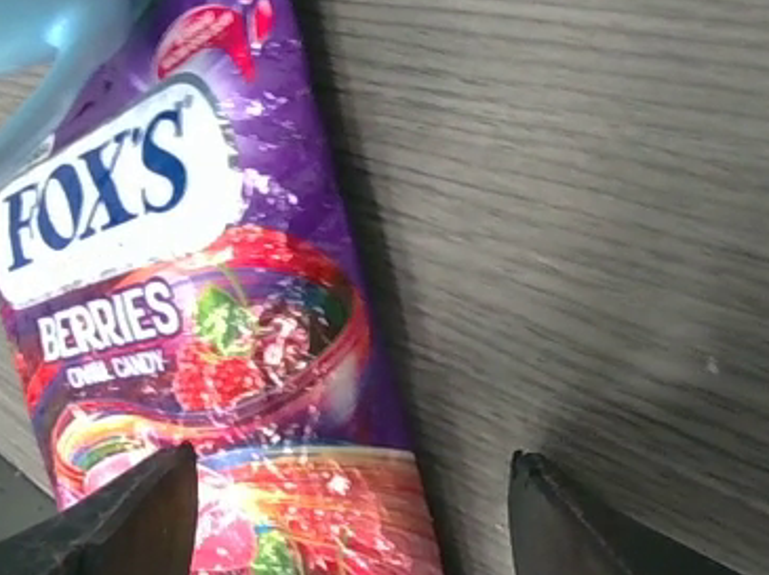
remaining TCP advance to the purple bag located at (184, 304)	1.3 inches
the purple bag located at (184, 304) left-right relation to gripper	left
